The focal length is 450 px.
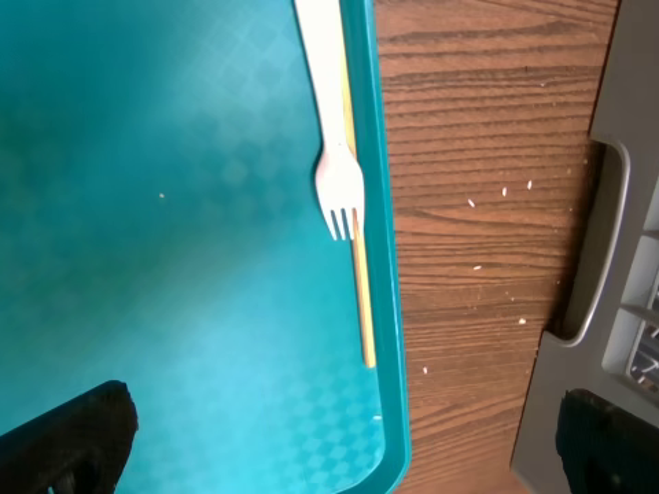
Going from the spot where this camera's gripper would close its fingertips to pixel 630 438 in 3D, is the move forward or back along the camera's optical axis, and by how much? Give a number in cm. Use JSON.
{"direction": "back", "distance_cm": 2.4}

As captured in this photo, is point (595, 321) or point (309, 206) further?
point (595, 321)

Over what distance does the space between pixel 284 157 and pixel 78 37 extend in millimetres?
104

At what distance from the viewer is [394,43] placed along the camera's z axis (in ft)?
0.774

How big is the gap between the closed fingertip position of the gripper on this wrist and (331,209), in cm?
16.1

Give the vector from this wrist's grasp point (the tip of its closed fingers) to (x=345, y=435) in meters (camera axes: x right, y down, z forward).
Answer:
(0.009, 0.104, 0.230)

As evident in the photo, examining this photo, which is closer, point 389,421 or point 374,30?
point 374,30

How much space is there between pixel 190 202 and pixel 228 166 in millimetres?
27

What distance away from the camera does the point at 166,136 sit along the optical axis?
0.716ft

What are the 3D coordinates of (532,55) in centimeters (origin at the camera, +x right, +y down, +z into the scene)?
(12.1, -11.5, 26.2)

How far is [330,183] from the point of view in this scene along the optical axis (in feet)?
0.786

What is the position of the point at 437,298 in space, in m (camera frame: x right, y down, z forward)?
(0.075, 0.036, 0.308)

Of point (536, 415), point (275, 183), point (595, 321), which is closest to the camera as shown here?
point (275, 183)

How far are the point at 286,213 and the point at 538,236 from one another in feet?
0.612

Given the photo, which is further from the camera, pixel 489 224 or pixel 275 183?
pixel 489 224

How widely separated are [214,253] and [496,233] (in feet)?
0.611

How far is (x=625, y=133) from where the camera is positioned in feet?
0.886

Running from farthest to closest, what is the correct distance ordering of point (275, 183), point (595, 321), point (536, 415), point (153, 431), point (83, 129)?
point (536, 415), point (595, 321), point (153, 431), point (275, 183), point (83, 129)

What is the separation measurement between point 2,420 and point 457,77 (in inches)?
12.41

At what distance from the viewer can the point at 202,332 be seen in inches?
10.28

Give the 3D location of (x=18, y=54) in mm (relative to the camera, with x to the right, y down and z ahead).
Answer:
(-130, -81, 191)

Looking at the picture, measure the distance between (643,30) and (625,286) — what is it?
6.12 inches

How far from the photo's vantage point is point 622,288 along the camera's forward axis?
281 mm

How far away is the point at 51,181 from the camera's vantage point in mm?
211

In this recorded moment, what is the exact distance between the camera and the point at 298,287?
0.268 metres

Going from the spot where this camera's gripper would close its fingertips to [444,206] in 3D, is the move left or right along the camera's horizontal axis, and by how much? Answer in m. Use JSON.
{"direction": "right", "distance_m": 0.070}

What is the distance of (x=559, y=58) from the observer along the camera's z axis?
26.7 centimetres
